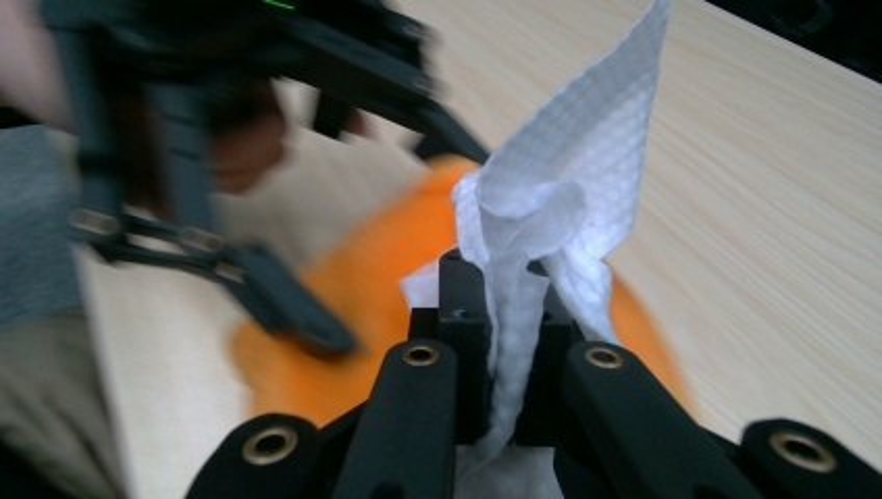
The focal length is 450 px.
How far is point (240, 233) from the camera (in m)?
0.244
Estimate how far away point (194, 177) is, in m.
0.114
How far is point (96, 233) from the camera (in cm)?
10.6
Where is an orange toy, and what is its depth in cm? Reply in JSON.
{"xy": [304, 385], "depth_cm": 10.6}
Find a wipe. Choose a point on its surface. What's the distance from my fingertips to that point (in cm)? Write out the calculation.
Where the fingertips would meet: pixel (475, 284), depth: about 11.2 cm
Wipe: pixel (546, 202), depth: about 9.4 cm
Ahead = object depth - fingertip depth = 9.4 - 11.2 = -1.8 cm
Right of the fingertips: about 1.3 cm
Down from the fingertips: about -1.8 cm
Total distance = sqrt(ahead^2 + right^2 + down^2) = sqrt((-1.8)^2 + 1.3^2 + (-1.8)^2) = 2.9 cm
